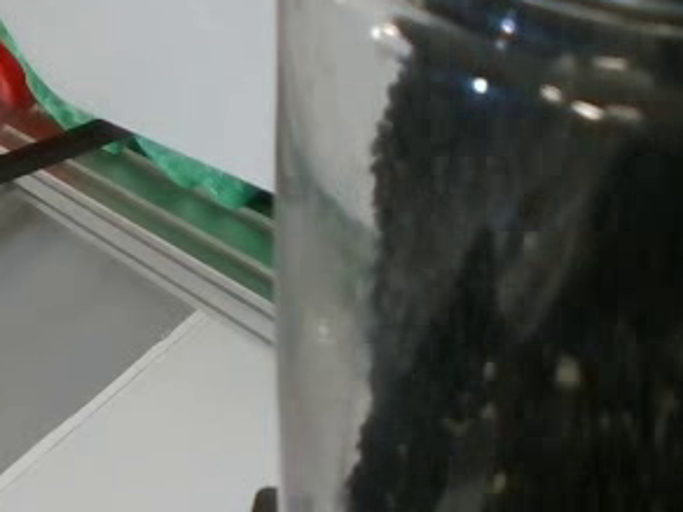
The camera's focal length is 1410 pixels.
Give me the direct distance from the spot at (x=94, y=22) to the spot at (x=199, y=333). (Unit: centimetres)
29 cm
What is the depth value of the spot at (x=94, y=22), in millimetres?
666 mm
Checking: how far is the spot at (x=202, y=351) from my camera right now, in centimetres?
89 cm
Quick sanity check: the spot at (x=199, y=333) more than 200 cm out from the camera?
nope
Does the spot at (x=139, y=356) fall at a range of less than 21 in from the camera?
nope
